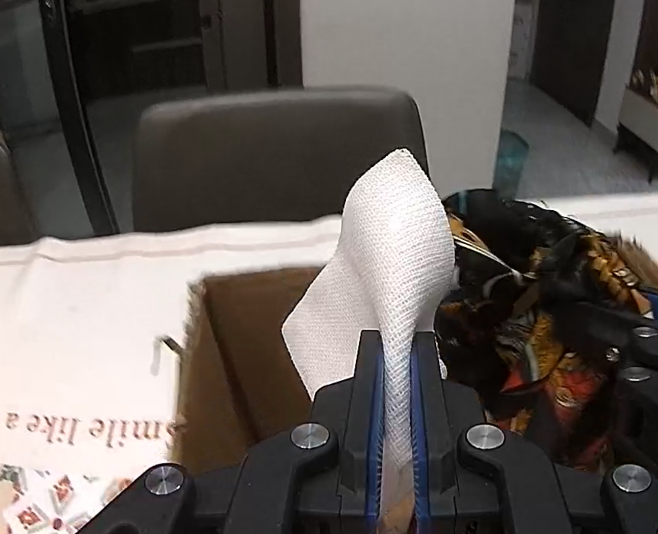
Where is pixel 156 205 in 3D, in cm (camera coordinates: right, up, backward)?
(-22.0, 7.3, -56.8)

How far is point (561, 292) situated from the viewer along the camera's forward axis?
14.3 centimetres

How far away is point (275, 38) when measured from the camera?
1156mm

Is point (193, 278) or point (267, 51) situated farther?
point (267, 51)

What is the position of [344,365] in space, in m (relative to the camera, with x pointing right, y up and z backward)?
(0.004, -0.028, -0.130)

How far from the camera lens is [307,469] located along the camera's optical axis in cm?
7.5

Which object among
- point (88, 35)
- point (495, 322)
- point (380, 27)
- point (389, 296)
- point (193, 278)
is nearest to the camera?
point (389, 296)

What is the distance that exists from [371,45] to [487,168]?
0.56 meters

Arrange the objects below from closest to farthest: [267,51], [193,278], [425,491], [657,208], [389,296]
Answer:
[425,491] → [389,296] → [193,278] → [657,208] → [267,51]

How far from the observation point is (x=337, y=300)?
5.36 inches

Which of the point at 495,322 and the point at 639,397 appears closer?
the point at 639,397

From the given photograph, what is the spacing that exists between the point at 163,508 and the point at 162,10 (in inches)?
131.73

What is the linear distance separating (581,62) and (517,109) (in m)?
0.54

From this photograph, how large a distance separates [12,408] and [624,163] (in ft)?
8.73

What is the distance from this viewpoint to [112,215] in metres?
1.60

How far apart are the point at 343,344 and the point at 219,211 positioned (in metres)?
0.47

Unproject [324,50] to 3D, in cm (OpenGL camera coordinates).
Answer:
(-2.4, 57.9, -118.0)

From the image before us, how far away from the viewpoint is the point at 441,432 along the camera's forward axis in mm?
80

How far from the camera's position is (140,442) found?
0.32 m

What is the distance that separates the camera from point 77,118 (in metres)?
1.32

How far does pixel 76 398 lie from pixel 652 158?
2.47 meters

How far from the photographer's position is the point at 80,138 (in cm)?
136.7

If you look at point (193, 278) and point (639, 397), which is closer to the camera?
point (639, 397)
